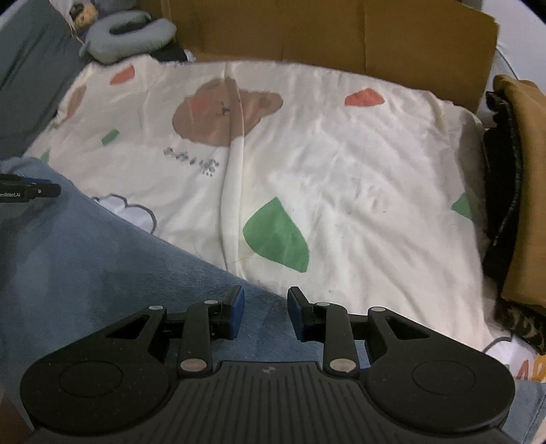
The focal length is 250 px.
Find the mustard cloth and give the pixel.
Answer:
(528, 191)

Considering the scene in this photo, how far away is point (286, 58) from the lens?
49.1cm

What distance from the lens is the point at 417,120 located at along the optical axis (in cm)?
30.5

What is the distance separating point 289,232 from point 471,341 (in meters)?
0.19

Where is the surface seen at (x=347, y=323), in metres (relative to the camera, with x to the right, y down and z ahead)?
(0.026, 0.031, 0.081)

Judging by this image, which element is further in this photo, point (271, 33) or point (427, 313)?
point (271, 33)

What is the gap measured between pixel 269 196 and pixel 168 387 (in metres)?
0.22

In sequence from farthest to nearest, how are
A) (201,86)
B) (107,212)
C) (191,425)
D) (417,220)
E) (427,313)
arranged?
(201,86) → (107,212) → (417,220) → (427,313) → (191,425)

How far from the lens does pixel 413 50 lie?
305 millimetres

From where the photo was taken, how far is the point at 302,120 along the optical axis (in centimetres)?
32.5

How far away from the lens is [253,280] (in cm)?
20.2

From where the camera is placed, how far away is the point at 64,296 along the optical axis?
19.8 centimetres

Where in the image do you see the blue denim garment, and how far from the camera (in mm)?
(102,266), 214 mm

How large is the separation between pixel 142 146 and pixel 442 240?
40.8cm

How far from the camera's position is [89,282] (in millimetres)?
206

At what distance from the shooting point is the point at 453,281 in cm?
17.6

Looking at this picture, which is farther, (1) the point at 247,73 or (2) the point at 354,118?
(1) the point at 247,73

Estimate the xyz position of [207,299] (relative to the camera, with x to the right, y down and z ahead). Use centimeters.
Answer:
(-5.0, 5.2, 18.9)

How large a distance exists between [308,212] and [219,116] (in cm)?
22.2
